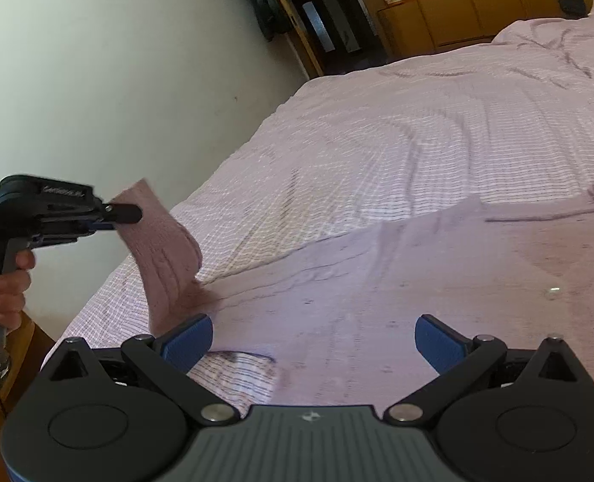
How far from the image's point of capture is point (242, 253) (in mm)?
516

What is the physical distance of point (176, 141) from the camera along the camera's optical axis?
6.503 ft

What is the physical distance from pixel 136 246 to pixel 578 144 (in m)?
0.60

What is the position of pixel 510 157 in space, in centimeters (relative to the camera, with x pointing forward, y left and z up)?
(38.3, -31.5, 12.7)

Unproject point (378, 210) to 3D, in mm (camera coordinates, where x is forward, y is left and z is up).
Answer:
(436, -115, 44)

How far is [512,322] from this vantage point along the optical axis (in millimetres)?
216

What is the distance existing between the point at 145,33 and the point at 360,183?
218.8cm

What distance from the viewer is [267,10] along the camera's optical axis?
232.7 cm

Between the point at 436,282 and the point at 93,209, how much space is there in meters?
0.32

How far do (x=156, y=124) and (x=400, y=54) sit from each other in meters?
2.06

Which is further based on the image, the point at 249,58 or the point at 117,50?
the point at 249,58

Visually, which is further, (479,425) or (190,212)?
(190,212)

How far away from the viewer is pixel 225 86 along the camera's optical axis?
2.31 metres

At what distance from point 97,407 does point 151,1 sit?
2.72 metres

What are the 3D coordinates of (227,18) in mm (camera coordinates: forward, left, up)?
(2322, 655, 2015)

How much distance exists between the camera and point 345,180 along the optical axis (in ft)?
1.81

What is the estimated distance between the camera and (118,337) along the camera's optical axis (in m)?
0.49

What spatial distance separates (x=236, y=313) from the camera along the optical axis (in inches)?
16.15

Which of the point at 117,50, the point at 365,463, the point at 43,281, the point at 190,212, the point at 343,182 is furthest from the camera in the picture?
the point at 117,50

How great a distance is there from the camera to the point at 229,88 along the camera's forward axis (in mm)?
2351

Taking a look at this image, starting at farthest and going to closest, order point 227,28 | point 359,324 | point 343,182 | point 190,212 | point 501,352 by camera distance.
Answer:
1. point 227,28
2. point 190,212
3. point 343,182
4. point 359,324
5. point 501,352

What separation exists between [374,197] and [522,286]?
27.0 cm

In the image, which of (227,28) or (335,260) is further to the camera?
(227,28)
